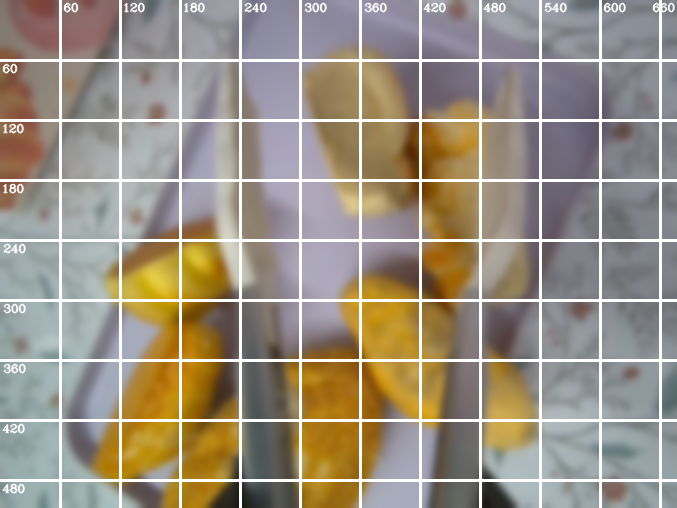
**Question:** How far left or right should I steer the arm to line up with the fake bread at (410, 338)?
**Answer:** Right: 1.1 inches.

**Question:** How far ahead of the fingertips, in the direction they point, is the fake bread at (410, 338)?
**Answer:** Around 3.8 inches.

